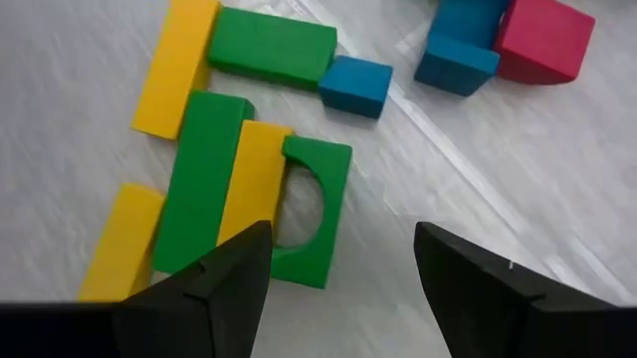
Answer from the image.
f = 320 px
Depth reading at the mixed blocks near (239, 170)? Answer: Roughly 154 mm from the viewpoint.
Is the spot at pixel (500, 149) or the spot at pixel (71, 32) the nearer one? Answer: It looks like the spot at pixel (500, 149) is nearer.
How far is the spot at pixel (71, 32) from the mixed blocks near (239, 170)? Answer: About 141 mm apart.
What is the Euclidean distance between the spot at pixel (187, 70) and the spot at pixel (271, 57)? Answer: Roughly 43 mm.
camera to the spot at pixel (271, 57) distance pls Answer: 159 mm.
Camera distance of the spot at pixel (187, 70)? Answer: 162 mm.
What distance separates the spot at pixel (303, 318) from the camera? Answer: Somewhere near 164 mm.
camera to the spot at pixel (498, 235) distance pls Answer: 156 mm.
